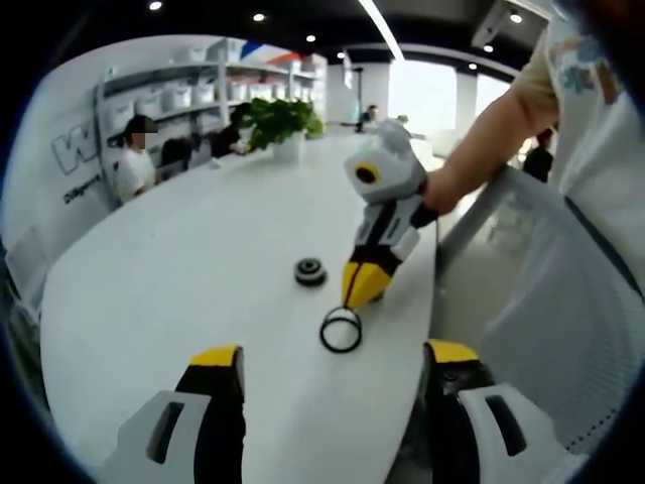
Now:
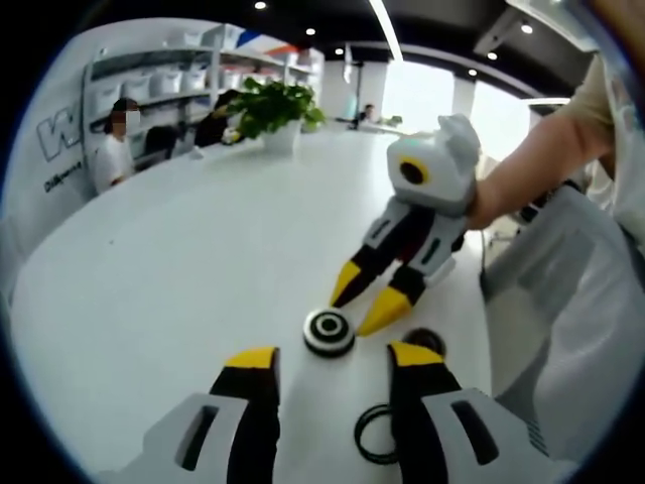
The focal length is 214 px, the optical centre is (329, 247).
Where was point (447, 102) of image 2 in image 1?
[451, 97]
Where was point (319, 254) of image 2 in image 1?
[312, 232]
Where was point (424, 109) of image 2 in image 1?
[429, 106]
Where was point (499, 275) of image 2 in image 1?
[453, 243]
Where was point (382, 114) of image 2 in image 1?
[388, 114]
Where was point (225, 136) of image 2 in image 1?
[238, 147]
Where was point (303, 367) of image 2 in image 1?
[294, 293]
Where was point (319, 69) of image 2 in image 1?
[323, 73]
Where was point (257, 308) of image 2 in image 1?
[268, 263]
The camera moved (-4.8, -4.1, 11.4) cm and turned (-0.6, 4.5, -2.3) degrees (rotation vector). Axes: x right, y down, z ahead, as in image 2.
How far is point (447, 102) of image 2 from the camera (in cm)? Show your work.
In image 1: (451, 97)
Lens distortion: too large to triangulate
Estimated depth ~ 362.5 cm
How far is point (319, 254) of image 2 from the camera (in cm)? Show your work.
In image 1: (312, 232)
Lens distortion: small
With the camera's turn undone = (312, 232) rotated by (0.6, -4.5, 2.3) degrees = (296, 229)
Disparity in y = 229 - 254 = -25 px
Pixels from centre = 229 - 247 = -18 px
Depth = (focal length * move down - pixels from centre * move ahead) / disparity = (214 * (-4.1) - (-18) * 11.4) / (-25) = (-877.4 - (-205.2)) / (-25) = -672.2 / (-25) = 26.9 cm
